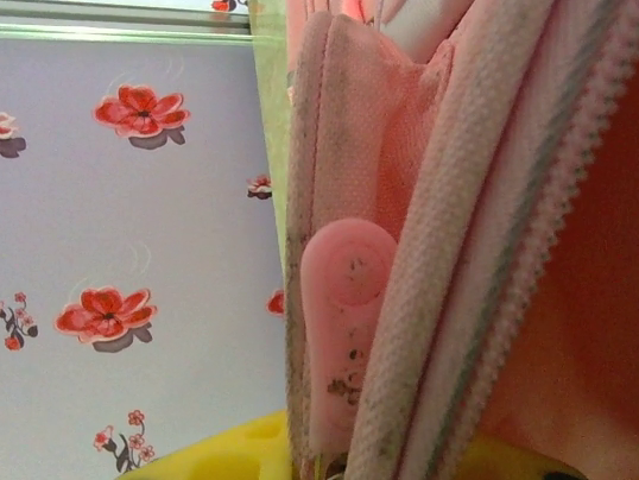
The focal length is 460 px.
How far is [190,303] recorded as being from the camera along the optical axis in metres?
0.65

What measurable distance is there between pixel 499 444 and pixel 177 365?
634 millimetres

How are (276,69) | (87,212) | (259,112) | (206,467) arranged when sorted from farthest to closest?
(259,112) → (87,212) → (276,69) → (206,467)

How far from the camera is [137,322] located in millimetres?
629

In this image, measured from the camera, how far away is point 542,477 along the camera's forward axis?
0.06m

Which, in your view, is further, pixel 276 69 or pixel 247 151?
pixel 247 151

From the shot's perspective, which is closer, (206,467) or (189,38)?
(206,467)

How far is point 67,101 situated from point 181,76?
15.0 cm

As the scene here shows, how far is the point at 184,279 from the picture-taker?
65.3cm

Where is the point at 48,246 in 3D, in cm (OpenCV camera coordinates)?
(-34.4, 0.8, 59.5)

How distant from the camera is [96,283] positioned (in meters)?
0.61

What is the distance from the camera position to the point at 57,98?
0.60 metres

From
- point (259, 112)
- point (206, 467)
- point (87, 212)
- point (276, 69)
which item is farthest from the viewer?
point (259, 112)

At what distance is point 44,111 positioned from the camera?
1.961ft

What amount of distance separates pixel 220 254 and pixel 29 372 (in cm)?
27.7

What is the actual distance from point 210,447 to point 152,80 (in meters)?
0.66

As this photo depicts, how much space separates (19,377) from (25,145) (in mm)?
288

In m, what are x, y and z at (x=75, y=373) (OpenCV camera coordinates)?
(-0.314, 0.172, 0.600)

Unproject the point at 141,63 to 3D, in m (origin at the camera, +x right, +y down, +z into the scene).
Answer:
(-0.243, -0.241, 0.641)

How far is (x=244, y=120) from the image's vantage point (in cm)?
69.0

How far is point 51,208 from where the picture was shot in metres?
0.60

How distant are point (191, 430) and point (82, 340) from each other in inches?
7.58

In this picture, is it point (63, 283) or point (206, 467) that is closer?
point (206, 467)
